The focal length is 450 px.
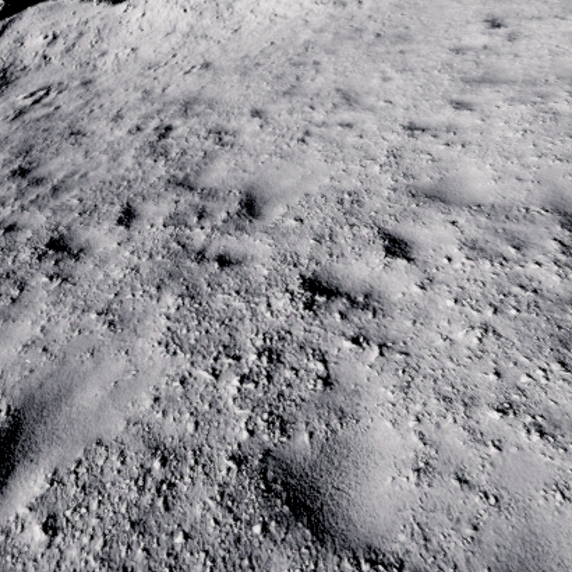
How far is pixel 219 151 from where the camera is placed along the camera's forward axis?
8389 millimetres

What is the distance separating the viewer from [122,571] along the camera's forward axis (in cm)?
280

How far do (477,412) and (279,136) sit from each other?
6548 mm

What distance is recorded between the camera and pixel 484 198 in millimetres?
5378

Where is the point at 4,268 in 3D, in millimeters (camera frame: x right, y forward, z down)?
(-3812, 6288, -226)

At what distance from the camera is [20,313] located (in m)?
5.34

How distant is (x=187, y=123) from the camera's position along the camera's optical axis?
1005 cm

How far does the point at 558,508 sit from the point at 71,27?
24.9 meters

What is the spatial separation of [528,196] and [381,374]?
3185 mm

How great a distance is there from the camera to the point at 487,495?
272 cm

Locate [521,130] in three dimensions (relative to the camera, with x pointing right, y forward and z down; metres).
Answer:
(3.48, 6.50, -2.28)

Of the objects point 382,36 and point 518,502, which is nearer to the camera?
point 518,502

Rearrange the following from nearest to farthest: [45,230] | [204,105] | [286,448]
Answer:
1. [286,448]
2. [45,230]
3. [204,105]

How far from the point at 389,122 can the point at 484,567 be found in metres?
7.00

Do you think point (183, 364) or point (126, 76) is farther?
point (126, 76)

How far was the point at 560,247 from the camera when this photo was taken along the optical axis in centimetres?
441

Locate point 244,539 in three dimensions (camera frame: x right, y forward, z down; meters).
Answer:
(-0.26, 2.82, 1.63)

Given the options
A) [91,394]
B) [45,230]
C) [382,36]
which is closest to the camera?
[91,394]

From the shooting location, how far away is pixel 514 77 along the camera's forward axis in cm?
809

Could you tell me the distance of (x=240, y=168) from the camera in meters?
7.58

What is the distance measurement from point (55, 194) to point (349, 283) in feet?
20.1

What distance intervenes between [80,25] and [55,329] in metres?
21.0

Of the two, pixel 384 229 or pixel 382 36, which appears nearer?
pixel 384 229
